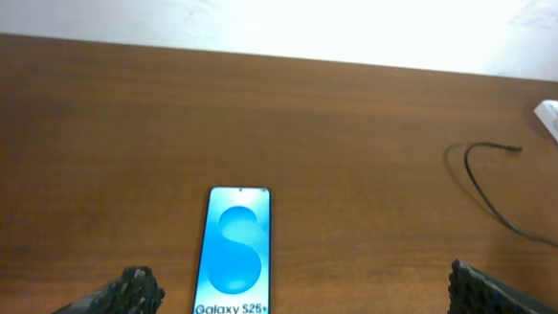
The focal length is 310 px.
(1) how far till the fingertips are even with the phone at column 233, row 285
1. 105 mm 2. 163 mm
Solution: 2. 163 mm
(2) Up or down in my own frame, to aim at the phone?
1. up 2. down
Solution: 2. down
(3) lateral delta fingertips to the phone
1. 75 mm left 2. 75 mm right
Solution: 1. 75 mm left
